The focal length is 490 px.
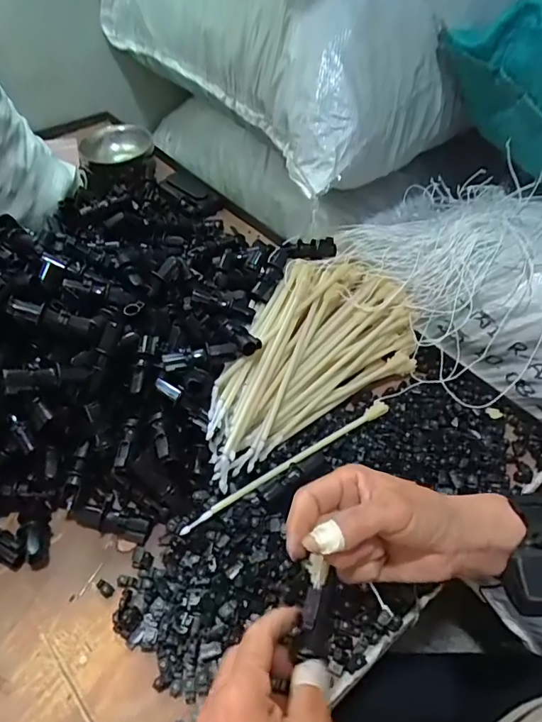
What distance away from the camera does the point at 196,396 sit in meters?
0.428

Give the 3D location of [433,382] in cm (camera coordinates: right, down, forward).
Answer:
(17.2, 2.3, 51.6)

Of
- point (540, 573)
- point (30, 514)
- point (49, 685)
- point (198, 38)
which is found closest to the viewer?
point (540, 573)

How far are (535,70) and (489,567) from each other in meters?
0.507

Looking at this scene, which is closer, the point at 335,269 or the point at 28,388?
the point at 28,388

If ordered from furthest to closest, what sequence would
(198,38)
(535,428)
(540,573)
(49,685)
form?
(198,38)
(535,428)
(49,685)
(540,573)

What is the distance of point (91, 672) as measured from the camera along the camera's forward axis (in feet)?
1.158

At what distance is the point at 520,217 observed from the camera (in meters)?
0.548

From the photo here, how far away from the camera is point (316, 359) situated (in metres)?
0.493

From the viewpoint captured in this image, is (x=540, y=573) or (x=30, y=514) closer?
(x=540, y=573)

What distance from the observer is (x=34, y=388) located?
39.2cm

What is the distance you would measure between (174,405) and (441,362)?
292 mm

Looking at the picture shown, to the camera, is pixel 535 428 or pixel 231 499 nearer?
pixel 231 499

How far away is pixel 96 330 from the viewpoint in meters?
0.426

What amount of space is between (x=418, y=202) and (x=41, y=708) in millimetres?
671

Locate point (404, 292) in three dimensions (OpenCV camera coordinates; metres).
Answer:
(0.144, -0.074, 0.527)

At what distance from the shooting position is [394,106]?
1.634 feet

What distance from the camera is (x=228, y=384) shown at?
0.446 meters

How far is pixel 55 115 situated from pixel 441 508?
101.7 centimetres

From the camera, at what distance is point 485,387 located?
0.509m

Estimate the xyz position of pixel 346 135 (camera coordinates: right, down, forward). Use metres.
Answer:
(0.074, -0.221, 0.475)

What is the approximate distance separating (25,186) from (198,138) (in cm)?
34.5

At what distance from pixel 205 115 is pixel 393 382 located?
54.1 centimetres
